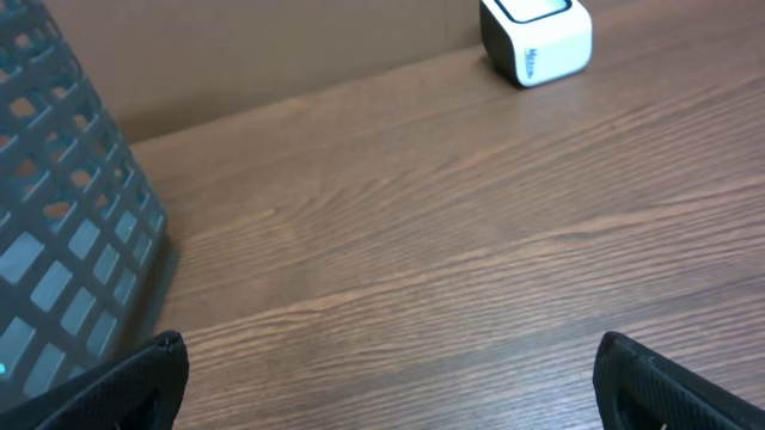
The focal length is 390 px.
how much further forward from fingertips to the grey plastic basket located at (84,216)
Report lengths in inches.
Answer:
5.5in
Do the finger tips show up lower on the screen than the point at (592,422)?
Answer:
No
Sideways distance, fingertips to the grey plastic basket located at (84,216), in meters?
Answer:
Left 0.182m
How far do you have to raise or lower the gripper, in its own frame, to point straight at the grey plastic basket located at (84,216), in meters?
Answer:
Down 0.031m
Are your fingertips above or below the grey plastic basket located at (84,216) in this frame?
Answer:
Below
